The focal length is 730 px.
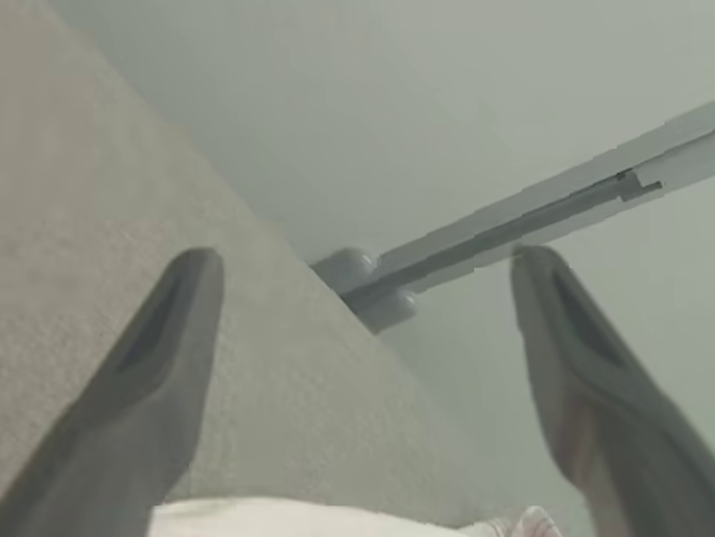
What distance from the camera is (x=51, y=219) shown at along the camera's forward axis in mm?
222

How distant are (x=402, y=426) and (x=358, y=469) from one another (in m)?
0.060

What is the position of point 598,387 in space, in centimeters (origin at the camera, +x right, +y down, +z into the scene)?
(2.6, 1.3, 7.8)

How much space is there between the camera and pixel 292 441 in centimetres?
28.7

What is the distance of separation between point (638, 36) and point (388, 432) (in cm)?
34.6

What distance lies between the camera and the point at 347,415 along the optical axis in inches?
13.10

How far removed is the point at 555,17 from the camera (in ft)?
1.688

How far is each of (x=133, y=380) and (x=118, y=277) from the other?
0.165m

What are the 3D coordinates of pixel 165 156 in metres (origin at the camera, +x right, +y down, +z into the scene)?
(-0.075, -0.044, 0.285)

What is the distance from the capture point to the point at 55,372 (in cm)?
20.4

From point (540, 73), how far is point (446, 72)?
0.071 meters

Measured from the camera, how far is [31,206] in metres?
0.217

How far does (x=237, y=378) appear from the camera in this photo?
27.1 cm

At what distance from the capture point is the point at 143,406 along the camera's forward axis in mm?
77

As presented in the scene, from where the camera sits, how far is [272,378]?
291 millimetres

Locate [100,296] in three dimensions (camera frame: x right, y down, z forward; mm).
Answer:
(-79, 8, 228)
